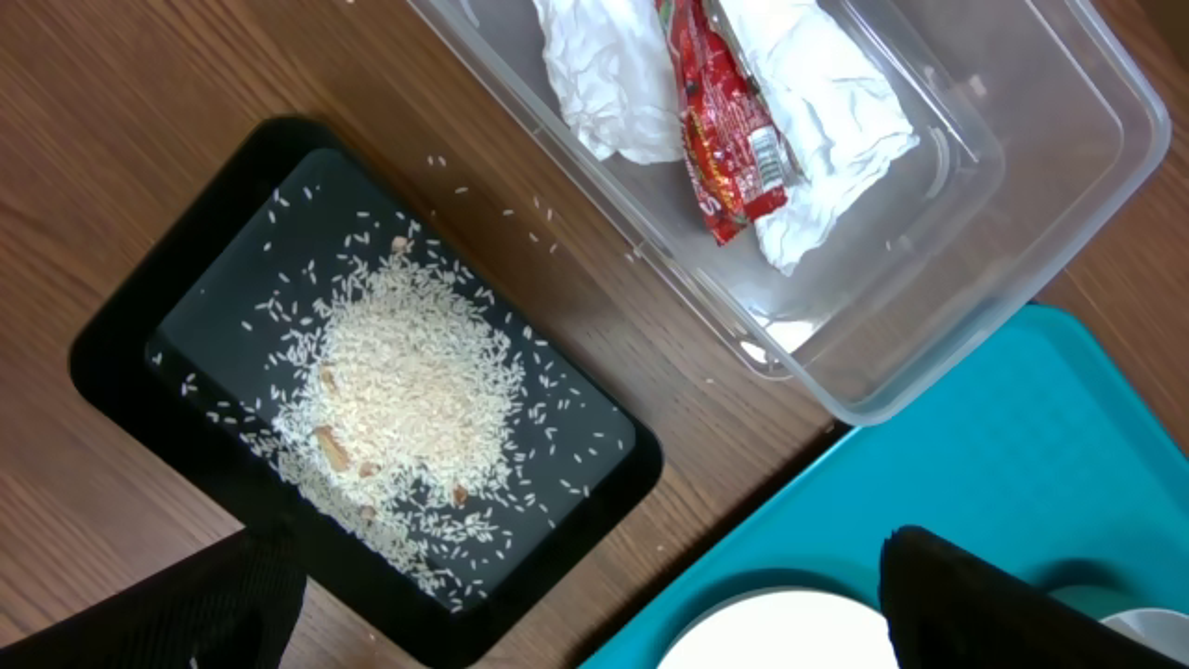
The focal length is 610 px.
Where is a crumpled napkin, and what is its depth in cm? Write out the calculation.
Position in the image: (614, 75)
Opposite edges: (554, 89), (671, 69)
Span in the image = sqrt((671 - 554)^2 + (89 - 69)^2) = 119 px
Real span ≈ 6.1 cm
Depth = focal length * real span / span in the image = 610 * 6.1 / 119 = 31.3 cm
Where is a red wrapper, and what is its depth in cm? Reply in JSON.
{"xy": [723, 129], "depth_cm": 31.1}
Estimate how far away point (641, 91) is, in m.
0.310
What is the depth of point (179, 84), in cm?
32.4
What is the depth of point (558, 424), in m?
0.359
